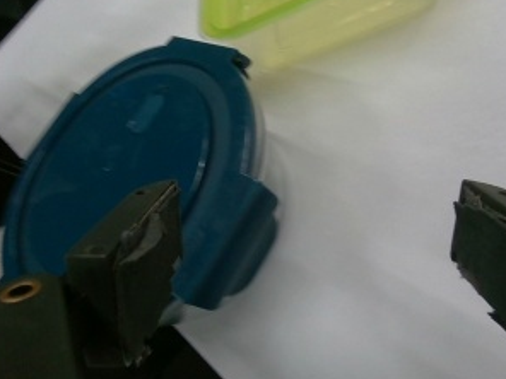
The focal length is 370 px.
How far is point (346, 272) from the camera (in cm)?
17.8
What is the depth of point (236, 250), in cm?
13.9
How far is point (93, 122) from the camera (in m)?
0.196
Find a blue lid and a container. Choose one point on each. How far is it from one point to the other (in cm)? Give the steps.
Blue lid: at (158, 125), depth ≈ 17.4 cm
Container: at (284, 16), depth ≈ 20.2 cm
Offset across the image ≈ 8.7 cm
Depth offset = 20.2 − 17.4 = 2.8 cm
Straight-line distance = √(offset across the image² + depth offset²) = √(8.7² + 2.8²) = 9.1 cm
